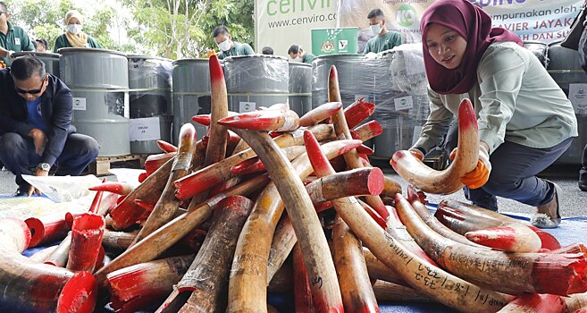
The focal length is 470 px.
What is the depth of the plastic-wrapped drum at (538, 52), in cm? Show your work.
Edge pixels: (524, 41), (547, 65)
Real size ≈ 33.3 cm
Apparent size = √((547 - 524)² + (65 - 41)²) = 33 px
Distance from the camera = focal length × real size / apparent size = 470 × 33.3 / 33 = 474.3 cm
